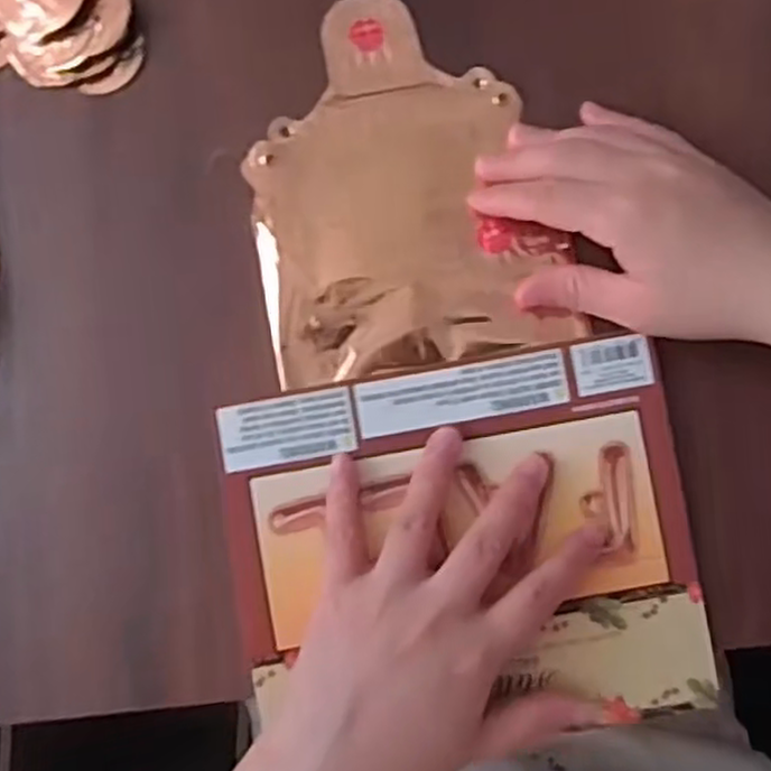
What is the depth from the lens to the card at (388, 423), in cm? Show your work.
Edge pixels: (227, 527), (688, 527)
Real span parallel to the image plane ~ 19.6 cm
Apparent span = 688 - 227 = 461 px
Focal length ~ 820 px
Distance from the camera = focal length * real span / apparent span = 820 * 19.6 / 461 = 34.9 cm
